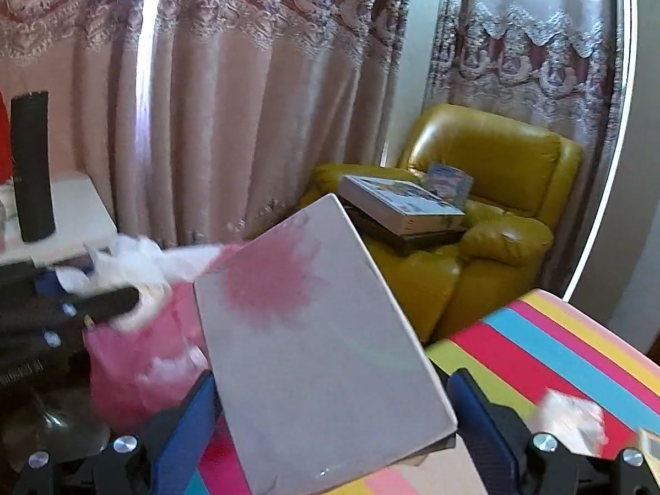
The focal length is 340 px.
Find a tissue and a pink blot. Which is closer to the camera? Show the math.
Tissue: at (139, 266), depth ~ 18.9 cm
Pink blot: at (268, 278), depth ~ 11.3 cm
Comparison: 11.3 < 18.9
Closer: pink blot
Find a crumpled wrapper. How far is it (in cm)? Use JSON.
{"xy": [572, 415], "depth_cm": 19.1}
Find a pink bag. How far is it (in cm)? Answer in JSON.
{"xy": [139, 365], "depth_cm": 18.8}
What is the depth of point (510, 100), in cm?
142.0
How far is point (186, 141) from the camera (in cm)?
89.3
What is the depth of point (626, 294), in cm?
107.8
